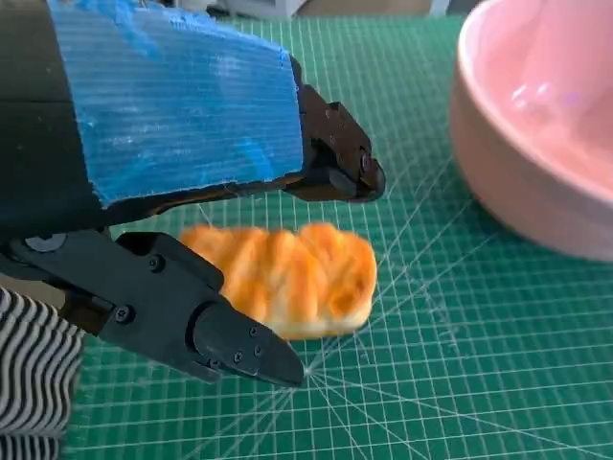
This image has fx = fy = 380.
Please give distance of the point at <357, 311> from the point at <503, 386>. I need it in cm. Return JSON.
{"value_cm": 9.5}

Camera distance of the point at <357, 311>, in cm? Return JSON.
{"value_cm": 18.4}

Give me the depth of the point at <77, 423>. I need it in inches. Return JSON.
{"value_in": 7.4}

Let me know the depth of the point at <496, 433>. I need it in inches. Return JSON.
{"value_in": 7.5}

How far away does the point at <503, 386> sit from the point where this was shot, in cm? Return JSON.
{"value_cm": 20.2}

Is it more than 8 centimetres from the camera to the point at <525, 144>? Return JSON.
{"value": true}

